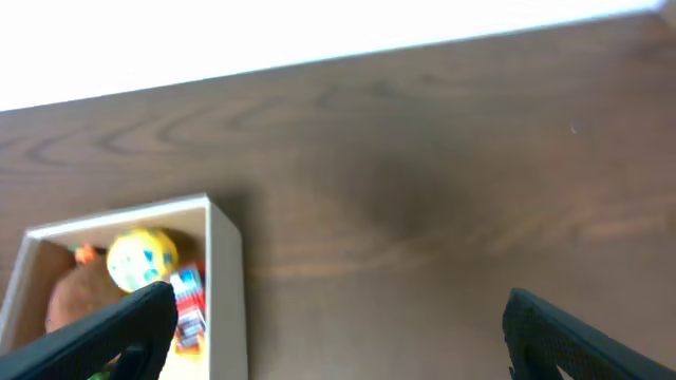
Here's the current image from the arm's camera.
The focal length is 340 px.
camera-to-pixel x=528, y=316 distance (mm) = 86
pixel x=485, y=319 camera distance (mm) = 355
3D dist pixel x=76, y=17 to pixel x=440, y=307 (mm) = 562
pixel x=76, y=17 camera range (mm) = 429
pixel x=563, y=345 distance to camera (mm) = 74
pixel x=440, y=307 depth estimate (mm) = 365
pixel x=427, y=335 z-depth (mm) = 354
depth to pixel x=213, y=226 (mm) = 333
